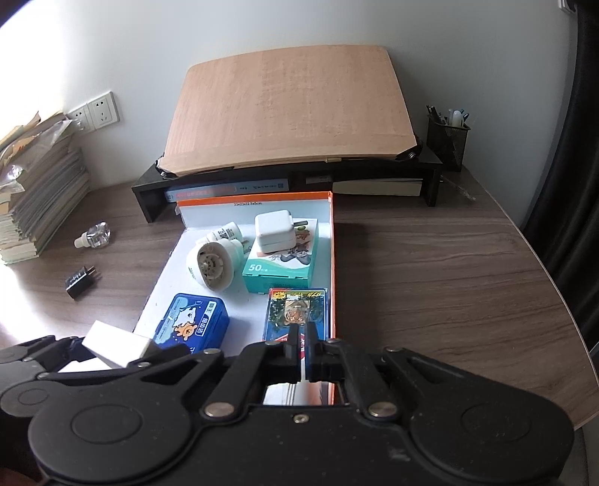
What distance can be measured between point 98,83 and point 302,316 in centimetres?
68.7

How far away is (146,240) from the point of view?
0.40m

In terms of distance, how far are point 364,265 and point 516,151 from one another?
0.57 m

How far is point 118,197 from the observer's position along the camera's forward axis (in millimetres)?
542

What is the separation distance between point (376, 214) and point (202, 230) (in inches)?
9.98

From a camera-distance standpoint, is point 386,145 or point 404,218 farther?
point 404,218

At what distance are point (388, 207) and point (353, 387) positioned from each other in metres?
0.37

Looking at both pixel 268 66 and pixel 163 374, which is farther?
pixel 268 66

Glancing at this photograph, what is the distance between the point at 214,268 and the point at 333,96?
1.020 ft

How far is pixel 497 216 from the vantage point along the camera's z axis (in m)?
0.37

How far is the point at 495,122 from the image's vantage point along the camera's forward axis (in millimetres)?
462

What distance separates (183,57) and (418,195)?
1.711ft

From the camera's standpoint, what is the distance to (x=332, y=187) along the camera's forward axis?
412 mm

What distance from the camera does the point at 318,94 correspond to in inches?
14.88

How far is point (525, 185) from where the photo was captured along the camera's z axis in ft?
1.84

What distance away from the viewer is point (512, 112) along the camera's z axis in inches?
17.17

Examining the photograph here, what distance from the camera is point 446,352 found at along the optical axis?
0.23 metres

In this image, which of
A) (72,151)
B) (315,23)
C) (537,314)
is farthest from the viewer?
(72,151)

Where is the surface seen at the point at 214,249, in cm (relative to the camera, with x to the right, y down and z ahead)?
(-8.9, -1.3, 28.0)

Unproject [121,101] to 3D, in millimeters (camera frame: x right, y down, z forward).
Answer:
(-410, -368, 462)

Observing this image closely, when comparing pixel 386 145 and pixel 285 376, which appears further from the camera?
pixel 386 145

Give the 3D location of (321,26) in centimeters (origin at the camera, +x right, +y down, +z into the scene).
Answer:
(3.7, -43.3, 37.6)

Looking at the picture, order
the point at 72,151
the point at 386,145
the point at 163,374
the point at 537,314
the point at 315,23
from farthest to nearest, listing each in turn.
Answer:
the point at 72,151 → the point at 315,23 → the point at 386,145 → the point at 537,314 → the point at 163,374
